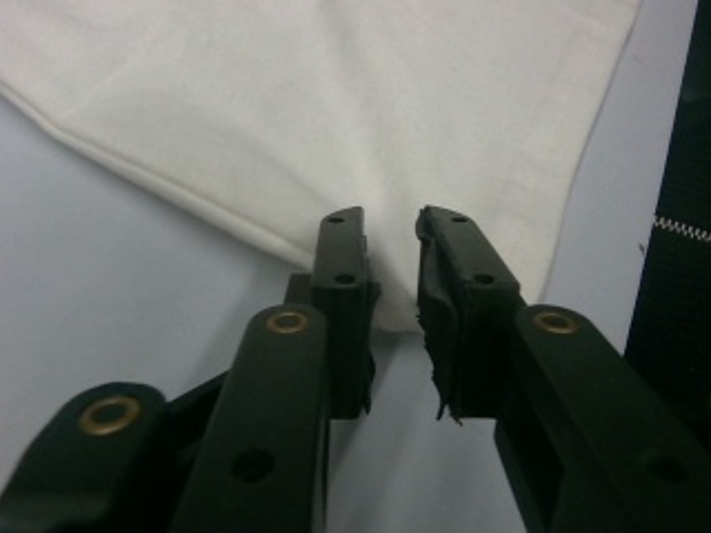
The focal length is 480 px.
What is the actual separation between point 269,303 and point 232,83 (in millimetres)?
59

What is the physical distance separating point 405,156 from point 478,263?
0.06m

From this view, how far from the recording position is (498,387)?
80mm

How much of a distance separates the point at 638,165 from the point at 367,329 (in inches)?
4.64

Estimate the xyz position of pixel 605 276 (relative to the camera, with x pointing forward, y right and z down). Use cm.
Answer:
(13.5, 7.0, 0.3)

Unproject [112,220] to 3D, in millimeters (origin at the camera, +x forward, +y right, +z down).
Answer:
(110, -55, -10)

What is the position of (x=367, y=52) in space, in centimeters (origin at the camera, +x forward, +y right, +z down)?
(13.8, 0.4, -6.2)

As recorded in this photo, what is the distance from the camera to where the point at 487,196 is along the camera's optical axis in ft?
0.43

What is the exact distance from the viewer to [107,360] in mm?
101

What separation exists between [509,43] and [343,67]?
0.06m

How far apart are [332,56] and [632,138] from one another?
3.89 inches

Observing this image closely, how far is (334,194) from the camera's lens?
0.380 feet

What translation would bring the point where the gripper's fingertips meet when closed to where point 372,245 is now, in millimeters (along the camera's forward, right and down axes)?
(3, -1, 0)

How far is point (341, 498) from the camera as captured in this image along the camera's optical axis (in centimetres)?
10.3

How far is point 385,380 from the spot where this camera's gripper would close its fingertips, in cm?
3.2

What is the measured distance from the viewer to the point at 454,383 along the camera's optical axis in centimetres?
8.1

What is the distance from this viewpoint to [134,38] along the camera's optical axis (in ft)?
0.40

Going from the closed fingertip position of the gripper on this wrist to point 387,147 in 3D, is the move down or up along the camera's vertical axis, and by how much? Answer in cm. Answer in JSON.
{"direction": "up", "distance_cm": 2.7}

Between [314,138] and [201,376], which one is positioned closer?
[201,376]

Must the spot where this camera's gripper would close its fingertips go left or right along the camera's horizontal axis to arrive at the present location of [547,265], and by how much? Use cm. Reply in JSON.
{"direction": "right", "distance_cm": 4.7}

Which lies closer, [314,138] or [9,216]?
[9,216]

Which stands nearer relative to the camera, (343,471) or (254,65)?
(343,471)

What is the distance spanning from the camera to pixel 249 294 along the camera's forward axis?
11.2 cm

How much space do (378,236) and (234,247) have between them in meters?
0.03

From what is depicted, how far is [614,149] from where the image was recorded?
0.492 ft
